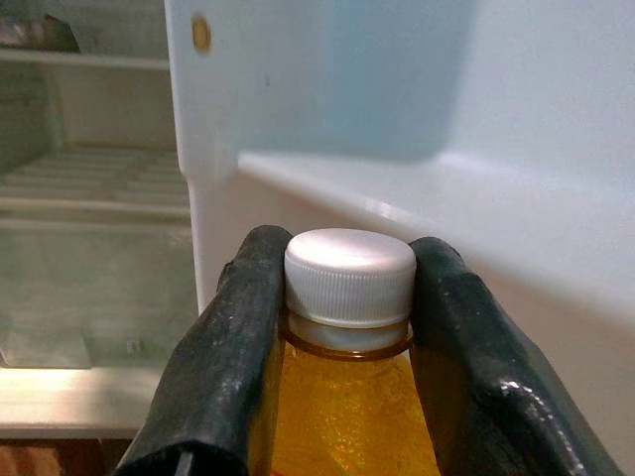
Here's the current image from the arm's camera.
Quick one: depth of the spot at pixel x=325, y=426? In inches, please. Number only. Answer: 3.5
Report the depth difference of the spot at pixel x=66, y=337 with respect to the spot at pixel x=418, y=400. In inches, please. Number only. Answer: 18.7
Which one is more distant from the lens: the spot at pixel x=388, y=409 or the spot at pixel x=482, y=341? Answer: spot at pixel x=388, y=409
